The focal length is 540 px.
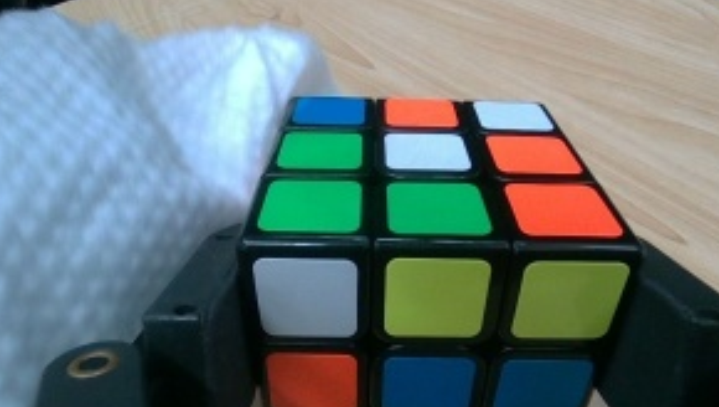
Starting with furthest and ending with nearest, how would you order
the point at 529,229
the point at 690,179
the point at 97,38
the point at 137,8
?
1. the point at 137,8
2. the point at 690,179
3. the point at 97,38
4. the point at 529,229

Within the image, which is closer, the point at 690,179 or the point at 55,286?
the point at 55,286

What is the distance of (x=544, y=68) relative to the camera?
28.6 cm

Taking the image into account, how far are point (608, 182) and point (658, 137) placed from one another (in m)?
0.04

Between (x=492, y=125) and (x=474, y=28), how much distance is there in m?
0.25

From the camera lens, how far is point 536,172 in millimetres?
78

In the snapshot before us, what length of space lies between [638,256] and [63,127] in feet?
0.29

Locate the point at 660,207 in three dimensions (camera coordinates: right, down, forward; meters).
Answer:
(0.119, 0.002, 0.210)

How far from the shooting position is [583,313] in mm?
71

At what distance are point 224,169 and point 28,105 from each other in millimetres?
33

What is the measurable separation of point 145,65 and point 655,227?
0.18 meters

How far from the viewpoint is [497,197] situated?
73 millimetres

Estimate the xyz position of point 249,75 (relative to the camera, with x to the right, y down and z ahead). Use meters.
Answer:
(-0.023, -0.027, 0.116)

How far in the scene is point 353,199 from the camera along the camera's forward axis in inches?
2.87

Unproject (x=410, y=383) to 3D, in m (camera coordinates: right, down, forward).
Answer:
(0.007, 0.026, 0.077)

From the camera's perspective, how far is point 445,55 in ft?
1.00

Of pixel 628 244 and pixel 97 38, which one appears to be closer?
pixel 628 244

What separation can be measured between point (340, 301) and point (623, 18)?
0.31m

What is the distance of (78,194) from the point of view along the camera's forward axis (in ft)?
0.28

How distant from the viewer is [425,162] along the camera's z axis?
0.265 ft

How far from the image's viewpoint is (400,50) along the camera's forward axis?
0.31m

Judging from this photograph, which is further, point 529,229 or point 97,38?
point 97,38

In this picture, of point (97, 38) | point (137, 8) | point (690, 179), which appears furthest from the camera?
point (137, 8)
